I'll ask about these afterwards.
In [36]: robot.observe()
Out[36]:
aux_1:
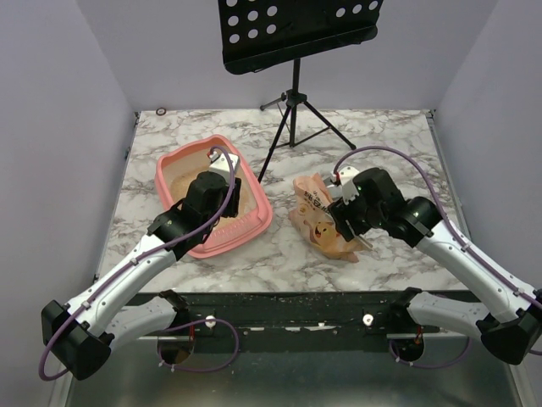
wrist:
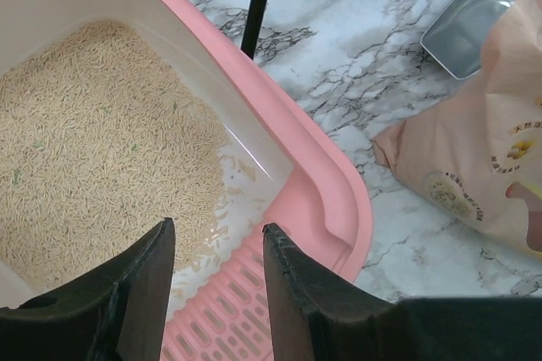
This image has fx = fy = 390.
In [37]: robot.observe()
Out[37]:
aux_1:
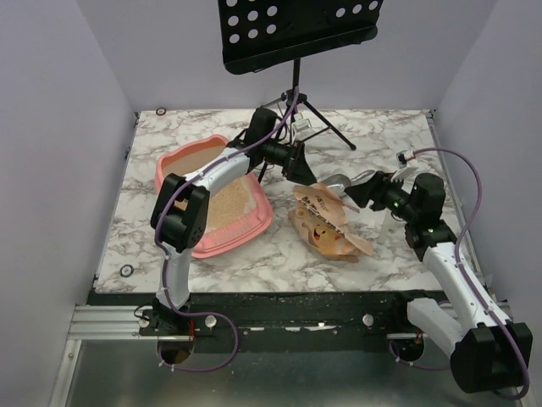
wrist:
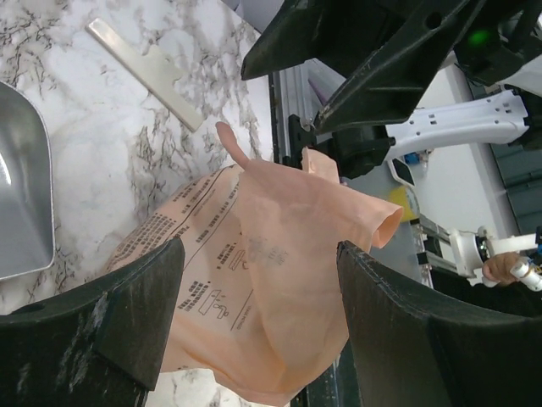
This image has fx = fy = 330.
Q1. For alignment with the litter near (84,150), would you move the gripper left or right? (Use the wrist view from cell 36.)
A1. Left

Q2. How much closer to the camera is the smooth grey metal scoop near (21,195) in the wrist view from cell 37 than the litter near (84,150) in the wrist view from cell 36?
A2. 9.8 cm

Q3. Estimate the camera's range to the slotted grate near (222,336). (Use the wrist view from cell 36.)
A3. 24.5 cm

